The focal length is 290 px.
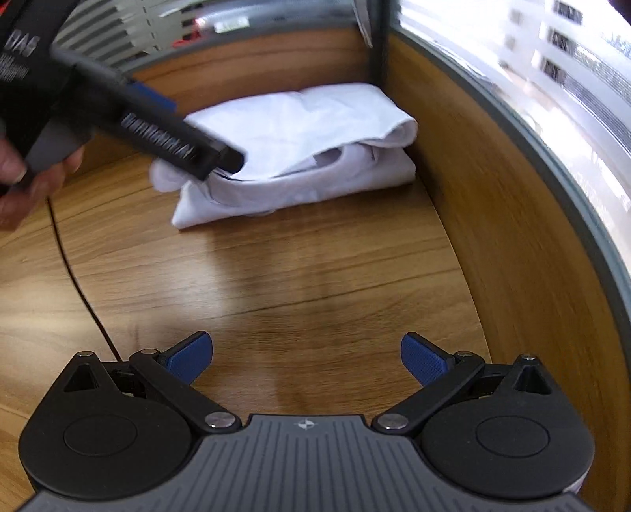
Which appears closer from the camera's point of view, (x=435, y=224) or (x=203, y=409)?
(x=203, y=409)

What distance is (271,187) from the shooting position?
0.696 feet

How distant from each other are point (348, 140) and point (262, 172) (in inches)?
2.61

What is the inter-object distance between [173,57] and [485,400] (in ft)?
1.274

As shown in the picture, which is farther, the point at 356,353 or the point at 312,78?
the point at 312,78

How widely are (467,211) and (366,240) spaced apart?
7.7 centimetres

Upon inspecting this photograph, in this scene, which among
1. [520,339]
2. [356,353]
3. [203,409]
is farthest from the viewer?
[356,353]

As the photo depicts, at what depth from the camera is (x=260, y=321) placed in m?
0.190

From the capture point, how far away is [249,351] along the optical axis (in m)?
0.180

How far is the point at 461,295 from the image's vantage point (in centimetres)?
18.1

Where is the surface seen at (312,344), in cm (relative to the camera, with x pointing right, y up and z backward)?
(0.3, -4.9, -17.8)

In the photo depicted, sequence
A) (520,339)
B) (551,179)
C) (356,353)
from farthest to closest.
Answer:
1. (356,353)
2. (520,339)
3. (551,179)

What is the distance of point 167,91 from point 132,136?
0.829 ft

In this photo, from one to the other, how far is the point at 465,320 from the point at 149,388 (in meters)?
0.181

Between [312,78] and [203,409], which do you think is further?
[312,78]

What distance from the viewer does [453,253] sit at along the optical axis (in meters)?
0.198

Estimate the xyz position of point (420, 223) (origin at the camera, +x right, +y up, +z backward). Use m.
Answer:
(0.089, 0.033, -0.215)

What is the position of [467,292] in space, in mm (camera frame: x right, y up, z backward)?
(112, -18, -182)

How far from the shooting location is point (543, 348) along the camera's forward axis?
0.337 ft

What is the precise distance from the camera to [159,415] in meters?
0.053

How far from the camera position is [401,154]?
0.219 meters

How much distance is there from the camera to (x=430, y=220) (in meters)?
0.216

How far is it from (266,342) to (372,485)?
149 millimetres
